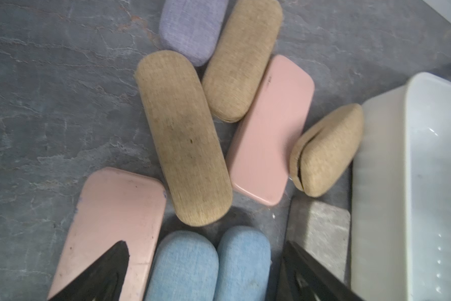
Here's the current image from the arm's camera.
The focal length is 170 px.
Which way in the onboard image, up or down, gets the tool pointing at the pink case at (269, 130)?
up
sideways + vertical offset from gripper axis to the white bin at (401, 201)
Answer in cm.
22.0 to the right; 4.6 down
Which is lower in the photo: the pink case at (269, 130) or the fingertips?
The fingertips
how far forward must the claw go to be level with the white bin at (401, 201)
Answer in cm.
8.5
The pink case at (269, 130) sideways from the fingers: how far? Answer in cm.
7.1 to the right
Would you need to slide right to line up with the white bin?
Yes
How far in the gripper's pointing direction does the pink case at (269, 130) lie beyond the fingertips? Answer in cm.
11.7
